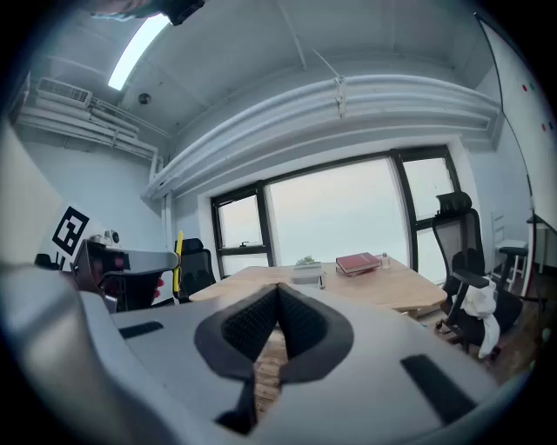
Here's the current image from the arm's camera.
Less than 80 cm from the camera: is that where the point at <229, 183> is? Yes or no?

no

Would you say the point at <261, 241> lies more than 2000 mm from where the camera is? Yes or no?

no

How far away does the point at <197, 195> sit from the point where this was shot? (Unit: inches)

Roughly 67.3 in.

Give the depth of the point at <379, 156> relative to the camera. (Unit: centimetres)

It's roughly 117.0 cm from the lens.

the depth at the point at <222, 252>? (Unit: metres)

Around 1.870 m.

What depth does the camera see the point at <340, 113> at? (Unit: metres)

0.850 m.

